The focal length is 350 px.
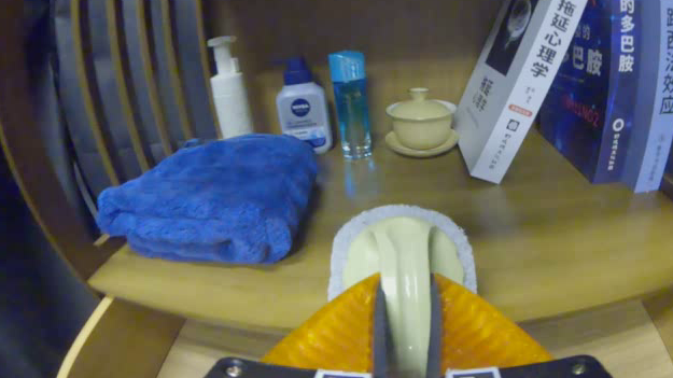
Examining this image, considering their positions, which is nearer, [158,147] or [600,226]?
[600,226]

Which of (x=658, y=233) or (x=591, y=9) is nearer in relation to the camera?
(x=658, y=233)

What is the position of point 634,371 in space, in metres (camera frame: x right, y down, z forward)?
(0.235, 0.199, 0.180)

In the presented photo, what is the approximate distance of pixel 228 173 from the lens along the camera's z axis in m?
0.276

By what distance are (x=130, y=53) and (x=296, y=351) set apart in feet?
1.180

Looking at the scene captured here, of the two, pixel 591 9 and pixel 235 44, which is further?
pixel 235 44

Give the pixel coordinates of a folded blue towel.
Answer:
(214, 197)

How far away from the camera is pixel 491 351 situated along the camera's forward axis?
0.082 metres

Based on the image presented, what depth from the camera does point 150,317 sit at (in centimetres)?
23.5

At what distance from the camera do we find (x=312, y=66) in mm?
453

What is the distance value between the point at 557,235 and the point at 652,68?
0.611 feet

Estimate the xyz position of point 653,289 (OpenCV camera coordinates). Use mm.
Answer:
(198, 88, 153)

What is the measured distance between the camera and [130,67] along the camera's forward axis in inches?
11.96

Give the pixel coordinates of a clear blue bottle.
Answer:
(349, 105)

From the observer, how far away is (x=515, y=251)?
0.229 m

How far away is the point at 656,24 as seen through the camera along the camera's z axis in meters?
0.165

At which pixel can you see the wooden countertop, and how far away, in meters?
(575, 249), 0.212 meters

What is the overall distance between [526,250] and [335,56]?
0.934 ft

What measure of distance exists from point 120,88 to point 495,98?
0.376 metres

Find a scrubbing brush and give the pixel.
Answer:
[403,249]

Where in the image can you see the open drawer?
(177,369)

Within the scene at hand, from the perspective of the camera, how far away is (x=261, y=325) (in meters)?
0.209

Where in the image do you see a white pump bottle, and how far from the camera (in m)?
(230, 89), 0.412 m
